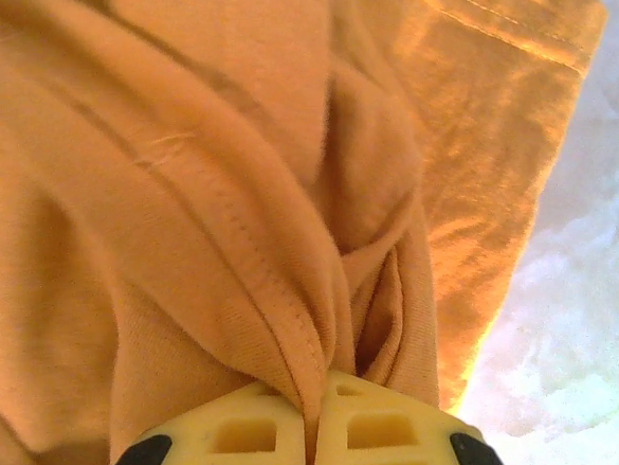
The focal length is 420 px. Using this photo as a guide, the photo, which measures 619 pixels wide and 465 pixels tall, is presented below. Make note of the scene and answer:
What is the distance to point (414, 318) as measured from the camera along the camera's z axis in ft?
0.332

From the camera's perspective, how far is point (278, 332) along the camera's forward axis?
7.9 centimetres

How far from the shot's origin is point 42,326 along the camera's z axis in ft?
0.311

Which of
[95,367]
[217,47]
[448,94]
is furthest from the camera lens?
[448,94]

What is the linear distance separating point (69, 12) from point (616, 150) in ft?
0.626

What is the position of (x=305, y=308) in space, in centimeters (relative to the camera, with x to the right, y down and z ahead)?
(-0.1, 1.5, 8.2)

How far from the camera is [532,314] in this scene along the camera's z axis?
0.173 m

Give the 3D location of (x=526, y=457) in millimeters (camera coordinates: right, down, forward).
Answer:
(99, 103, 191)

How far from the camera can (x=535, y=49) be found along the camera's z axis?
0.131 metres

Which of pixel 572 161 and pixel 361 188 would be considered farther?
pixel 572 161

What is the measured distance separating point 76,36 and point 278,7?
0.039m

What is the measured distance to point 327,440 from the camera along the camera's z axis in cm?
6.3

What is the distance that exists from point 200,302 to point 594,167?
0.163 meters

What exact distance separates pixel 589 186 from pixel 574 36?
63mm

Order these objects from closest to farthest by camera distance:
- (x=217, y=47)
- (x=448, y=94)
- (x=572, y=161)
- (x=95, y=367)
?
1. (x=217, y=47)
2. (x=95, y=367)
3. (x=448, y=94)
4. (x=572, y=161)

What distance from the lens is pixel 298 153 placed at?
0.096 m

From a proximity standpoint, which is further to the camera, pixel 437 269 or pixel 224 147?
pixel 437 269

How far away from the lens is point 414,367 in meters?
0.100

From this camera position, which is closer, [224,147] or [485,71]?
[224,147]

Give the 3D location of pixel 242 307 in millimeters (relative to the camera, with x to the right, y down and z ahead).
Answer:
(-13, 15, 82)

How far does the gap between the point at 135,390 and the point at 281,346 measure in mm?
38

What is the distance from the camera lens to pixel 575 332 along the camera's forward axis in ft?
0.599
